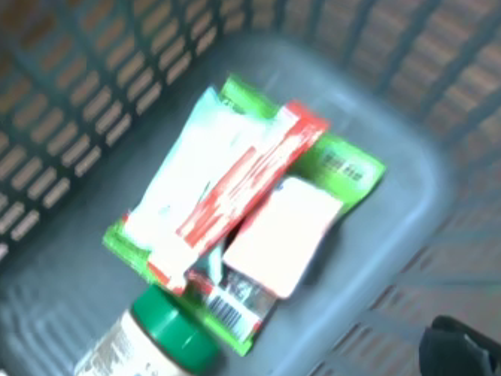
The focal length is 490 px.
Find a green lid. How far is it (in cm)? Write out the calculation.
Pixel: (184, 340)
Edge pixels: (140, 295), (208, 366)
Size in the image = sqrt((208 - 140)**2 + (366 - 295)**2) = 98 px
True size ~ 6.5 cm
Depth = focal length * true size / size in the image = 490 * 6.5 / 98 = 32.5 cm
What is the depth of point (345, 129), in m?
0.390
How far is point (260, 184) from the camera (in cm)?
33.1
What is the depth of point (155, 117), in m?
0.411
